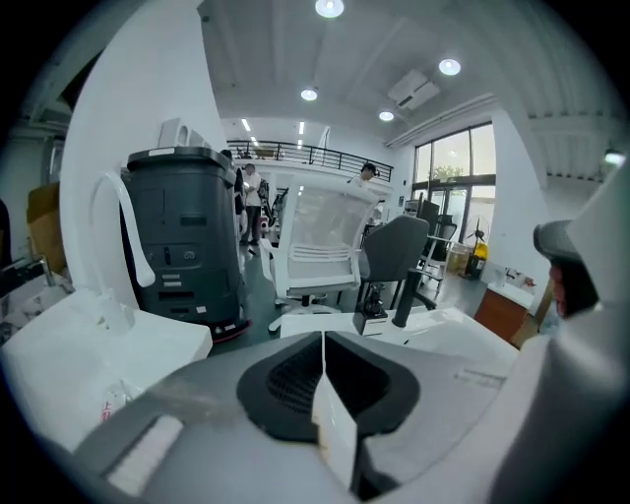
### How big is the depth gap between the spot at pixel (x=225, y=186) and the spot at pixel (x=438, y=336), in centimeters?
29.2

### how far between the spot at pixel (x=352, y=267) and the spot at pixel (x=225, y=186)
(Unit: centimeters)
80.3

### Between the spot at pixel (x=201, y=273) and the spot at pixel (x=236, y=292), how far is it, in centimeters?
25.5

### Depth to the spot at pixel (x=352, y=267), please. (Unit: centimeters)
82.7

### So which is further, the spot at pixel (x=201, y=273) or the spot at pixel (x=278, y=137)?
spot at pixel (x=278, y=137)

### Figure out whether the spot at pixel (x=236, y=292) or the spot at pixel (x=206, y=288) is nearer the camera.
spot at pixel (x=206, y=288)

